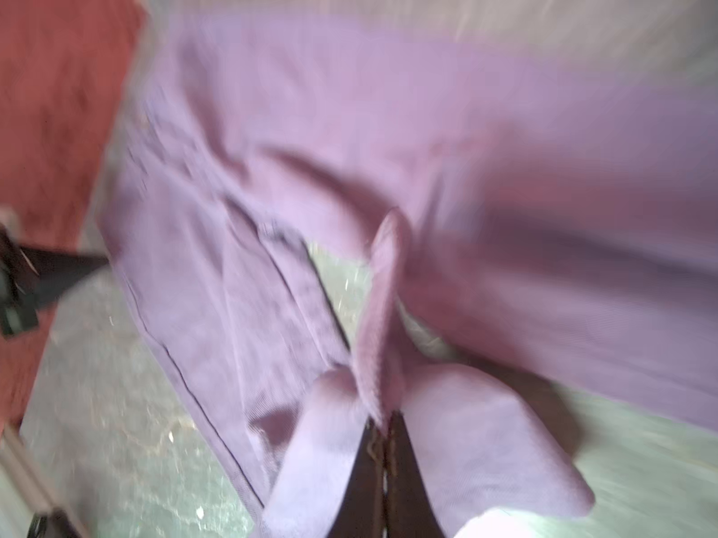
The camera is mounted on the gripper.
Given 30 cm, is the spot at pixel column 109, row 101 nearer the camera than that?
No

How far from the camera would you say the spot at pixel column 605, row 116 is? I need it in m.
Around 0.190 m

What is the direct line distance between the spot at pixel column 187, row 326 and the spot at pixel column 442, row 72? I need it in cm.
Around 36.3 cm

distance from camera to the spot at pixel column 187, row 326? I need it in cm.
Around 36.3 cm

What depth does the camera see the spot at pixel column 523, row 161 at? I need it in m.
Around 0.212 m

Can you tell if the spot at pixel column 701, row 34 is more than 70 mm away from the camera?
Yes

